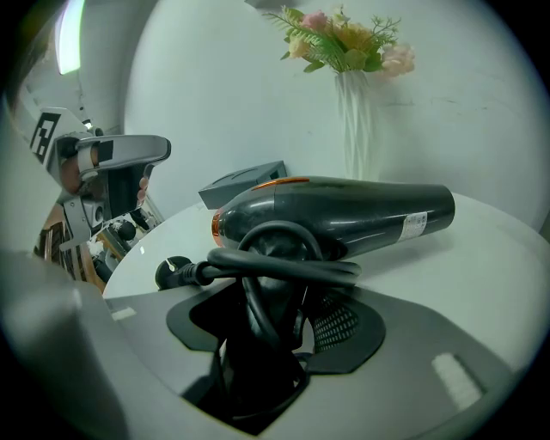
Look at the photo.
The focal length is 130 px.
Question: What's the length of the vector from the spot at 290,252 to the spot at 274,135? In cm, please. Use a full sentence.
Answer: The straight-line distance between the spot at 290,252 and the spot at 274,135 is 33.5 centimeters.

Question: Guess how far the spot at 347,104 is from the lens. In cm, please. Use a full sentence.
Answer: In this image, the depth of the spot at 347,104 is roughly 13.7 centimeters.

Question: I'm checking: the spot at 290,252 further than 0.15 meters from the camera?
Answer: No.

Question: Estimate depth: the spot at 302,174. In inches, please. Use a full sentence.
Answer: From where the picture was taken, the spot at 302,174 is about 13.8 inches away.

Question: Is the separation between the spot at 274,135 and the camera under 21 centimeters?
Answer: No.

